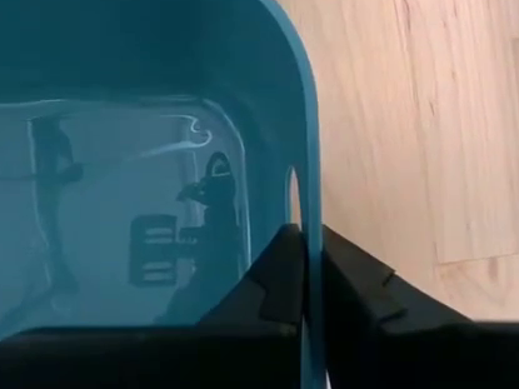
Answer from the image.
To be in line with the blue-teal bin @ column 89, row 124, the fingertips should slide 78 millimetres to the left.
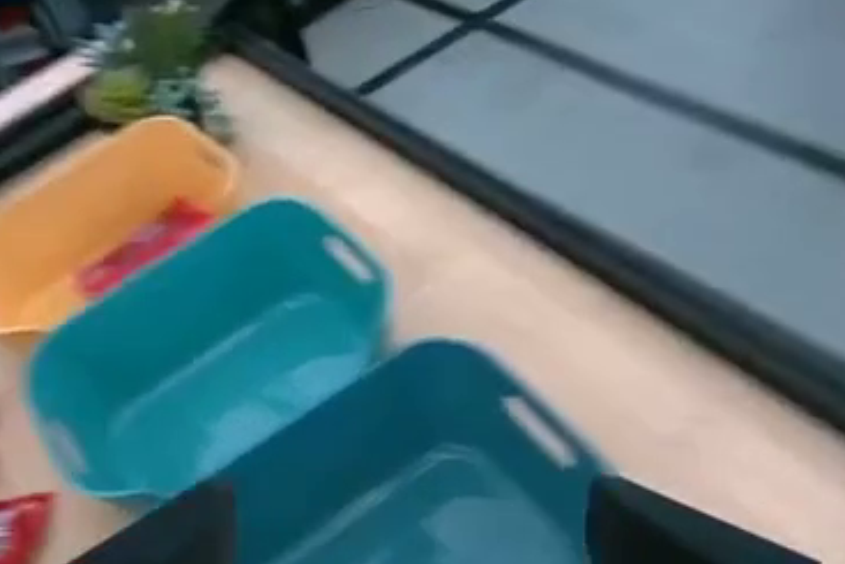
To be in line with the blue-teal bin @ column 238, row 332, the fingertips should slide 86 millimetres to the left.
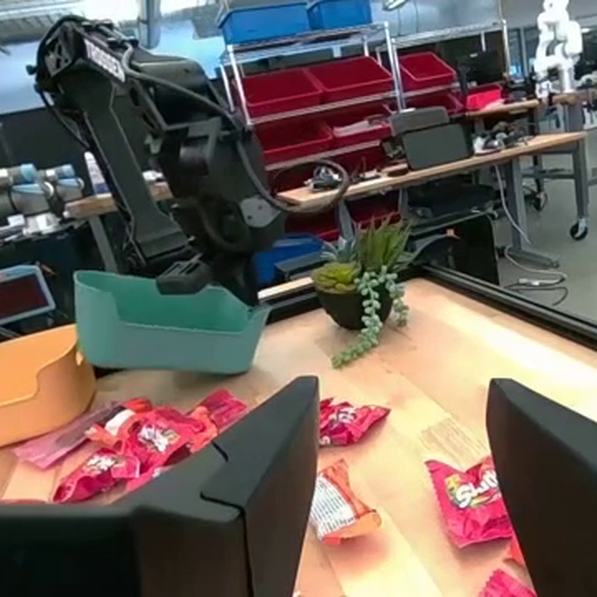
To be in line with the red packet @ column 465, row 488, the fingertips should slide 58 millimetres to the right.
